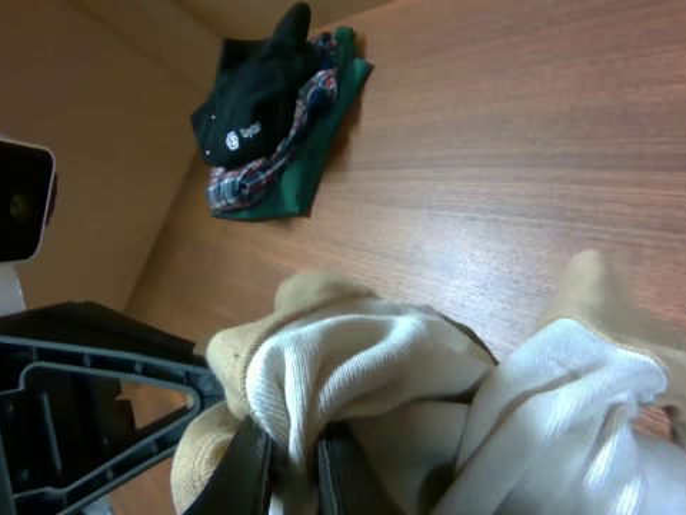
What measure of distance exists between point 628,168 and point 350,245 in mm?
250

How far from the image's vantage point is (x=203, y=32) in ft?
2.81

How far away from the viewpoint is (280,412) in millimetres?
86

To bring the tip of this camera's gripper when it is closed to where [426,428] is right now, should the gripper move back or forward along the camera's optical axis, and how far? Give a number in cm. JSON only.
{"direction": "forward", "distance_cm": 2.0}

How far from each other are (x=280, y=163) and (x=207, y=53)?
1.473ft

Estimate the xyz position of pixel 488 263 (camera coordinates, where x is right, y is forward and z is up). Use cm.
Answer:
(11.3, 37.6, -0.5)

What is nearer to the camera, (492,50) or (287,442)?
(287,442)

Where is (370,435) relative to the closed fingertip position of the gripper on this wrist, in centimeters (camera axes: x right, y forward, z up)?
(1.5, 1.3, -0.6)

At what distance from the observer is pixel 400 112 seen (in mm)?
516

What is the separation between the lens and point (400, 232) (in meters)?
0.45

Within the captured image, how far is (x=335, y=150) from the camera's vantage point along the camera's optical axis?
0.57 meters

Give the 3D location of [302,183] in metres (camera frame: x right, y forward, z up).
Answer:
(-0.051, 0.561, 0.089)

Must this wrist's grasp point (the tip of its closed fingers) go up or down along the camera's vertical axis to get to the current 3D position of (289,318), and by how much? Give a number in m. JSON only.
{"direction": "up", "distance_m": 0.020}

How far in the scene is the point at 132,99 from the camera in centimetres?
80.5

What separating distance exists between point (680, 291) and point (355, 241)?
0.28 m

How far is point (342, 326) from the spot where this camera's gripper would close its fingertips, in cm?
2.3

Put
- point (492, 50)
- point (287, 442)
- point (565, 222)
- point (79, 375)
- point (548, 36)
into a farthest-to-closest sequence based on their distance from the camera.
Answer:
point (492, 50) → point (548, 36) → point (565, 222) → point (79, 375) → point (287, 442)

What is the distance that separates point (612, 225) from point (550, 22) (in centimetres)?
21.0

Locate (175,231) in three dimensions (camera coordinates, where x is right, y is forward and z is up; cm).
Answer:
(-30.9, 82.7, 4.9)

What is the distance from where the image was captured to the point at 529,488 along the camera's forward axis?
12.3cm

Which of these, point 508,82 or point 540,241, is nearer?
point 540,241

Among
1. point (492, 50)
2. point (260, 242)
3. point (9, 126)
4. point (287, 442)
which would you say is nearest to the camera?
point (287, 442)

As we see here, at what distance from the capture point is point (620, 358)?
0.425 ft

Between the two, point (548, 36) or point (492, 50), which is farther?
point (492, 50)

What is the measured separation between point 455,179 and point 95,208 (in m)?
0.66

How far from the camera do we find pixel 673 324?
28.2 cm

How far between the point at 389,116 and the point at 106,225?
0.58m
